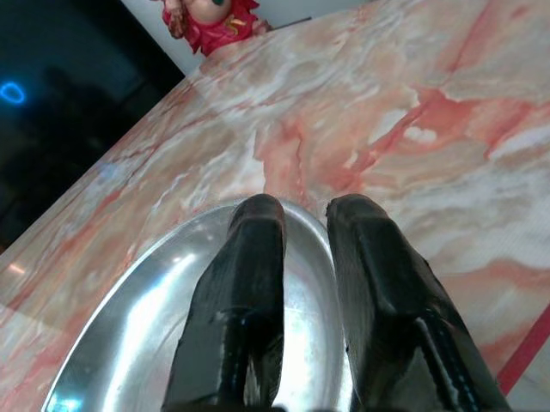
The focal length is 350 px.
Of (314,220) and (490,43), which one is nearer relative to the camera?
(314,220)

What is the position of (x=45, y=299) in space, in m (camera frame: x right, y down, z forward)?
(-0.283, 0.120, 0.424)

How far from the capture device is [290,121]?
1.115 ft

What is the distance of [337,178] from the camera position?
0.24 metres

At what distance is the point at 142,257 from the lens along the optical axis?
0.777 feet

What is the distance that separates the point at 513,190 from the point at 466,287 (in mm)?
54

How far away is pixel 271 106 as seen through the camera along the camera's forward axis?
1.295ft

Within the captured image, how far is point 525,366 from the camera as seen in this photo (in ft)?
0.39

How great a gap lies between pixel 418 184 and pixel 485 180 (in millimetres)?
33

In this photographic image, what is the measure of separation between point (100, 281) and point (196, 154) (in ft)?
0.60

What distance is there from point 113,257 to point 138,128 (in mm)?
457

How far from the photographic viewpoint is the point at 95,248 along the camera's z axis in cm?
43.4

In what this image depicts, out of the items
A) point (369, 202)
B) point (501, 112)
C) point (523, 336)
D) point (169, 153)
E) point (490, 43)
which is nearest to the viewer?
point (369, 202)

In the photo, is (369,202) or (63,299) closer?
(369,202)

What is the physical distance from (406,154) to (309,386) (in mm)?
145

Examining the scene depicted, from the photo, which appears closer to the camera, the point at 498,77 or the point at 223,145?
the point at 498,77

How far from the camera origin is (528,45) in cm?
22.0

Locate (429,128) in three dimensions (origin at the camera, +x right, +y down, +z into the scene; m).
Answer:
(0.098, -0.047, 0.220)

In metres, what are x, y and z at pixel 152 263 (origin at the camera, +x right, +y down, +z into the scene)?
(-0.084, 0.041, 0.236)

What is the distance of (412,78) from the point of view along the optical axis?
10.54 inches

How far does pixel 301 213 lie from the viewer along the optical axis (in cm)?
17.0

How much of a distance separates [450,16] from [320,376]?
12.01 inches

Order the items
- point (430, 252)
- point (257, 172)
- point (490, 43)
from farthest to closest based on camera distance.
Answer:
point (257, 172)
point (490, 43)
point (430, 252)
